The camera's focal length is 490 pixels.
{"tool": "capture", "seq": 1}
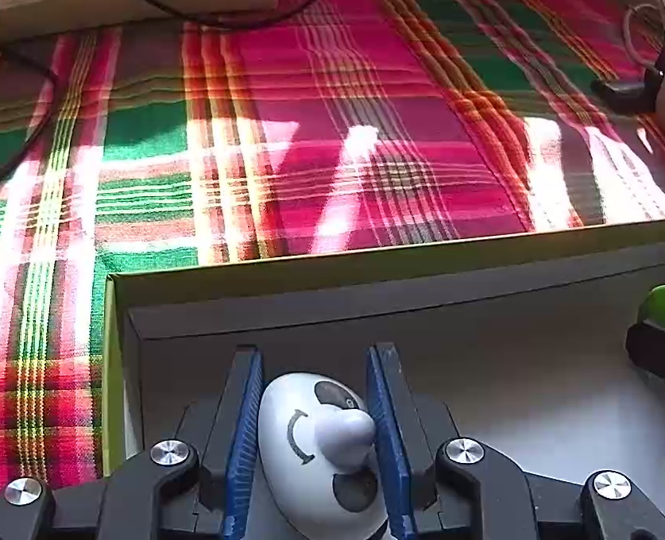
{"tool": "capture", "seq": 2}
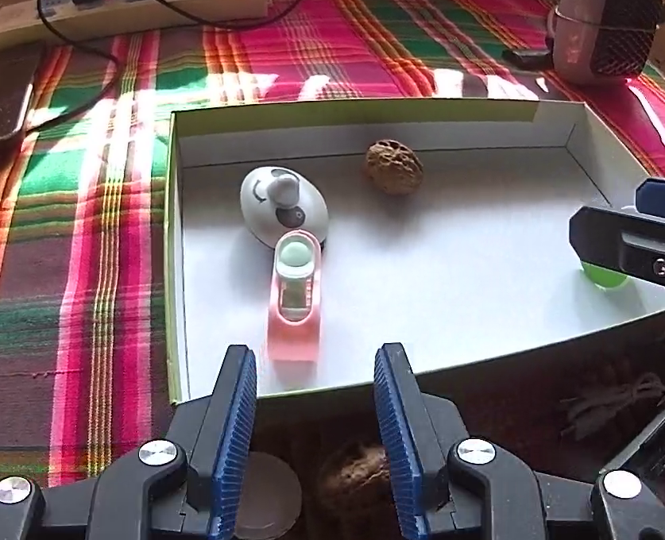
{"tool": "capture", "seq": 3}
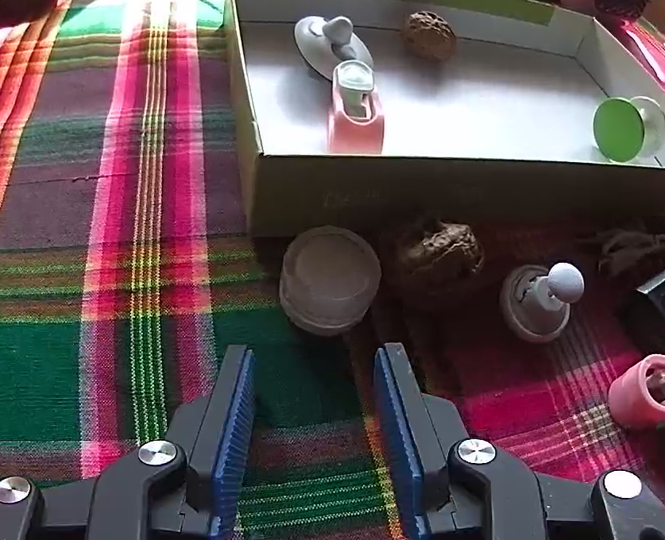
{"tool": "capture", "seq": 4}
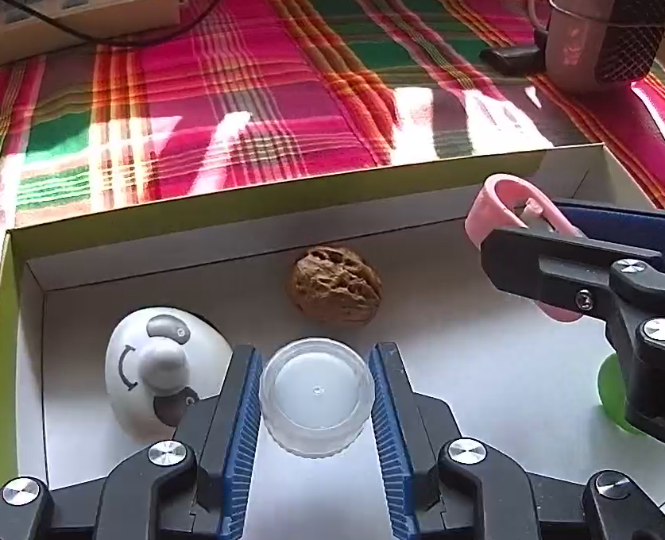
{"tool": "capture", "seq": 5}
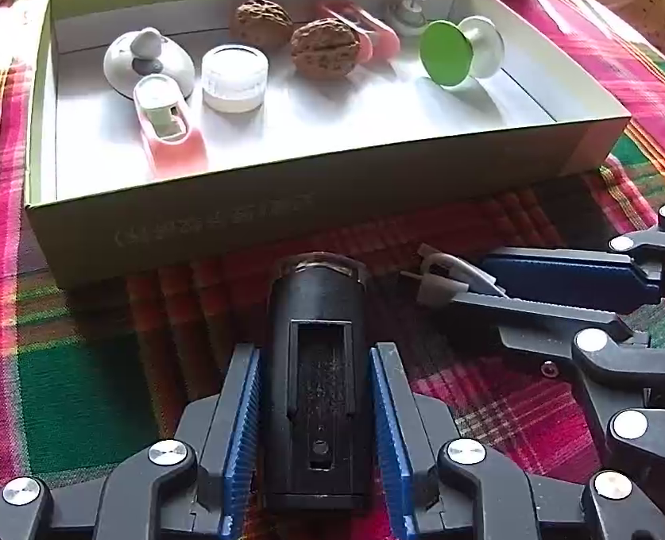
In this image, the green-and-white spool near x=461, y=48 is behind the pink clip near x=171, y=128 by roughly 5.6 centimeters.
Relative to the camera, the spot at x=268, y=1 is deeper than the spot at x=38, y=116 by 7.5 centimeters.
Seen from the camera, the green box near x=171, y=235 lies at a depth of 13.3 centimeters.
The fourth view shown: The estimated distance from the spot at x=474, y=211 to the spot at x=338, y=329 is 6.0 centimeters.
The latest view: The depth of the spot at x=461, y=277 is 14.4 centimeters.
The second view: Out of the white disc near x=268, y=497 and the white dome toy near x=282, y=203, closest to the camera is the white disc.
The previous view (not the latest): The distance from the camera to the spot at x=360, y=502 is 13.2 centimeters.
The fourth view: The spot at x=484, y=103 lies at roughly 26.1 centimeters from the camera.
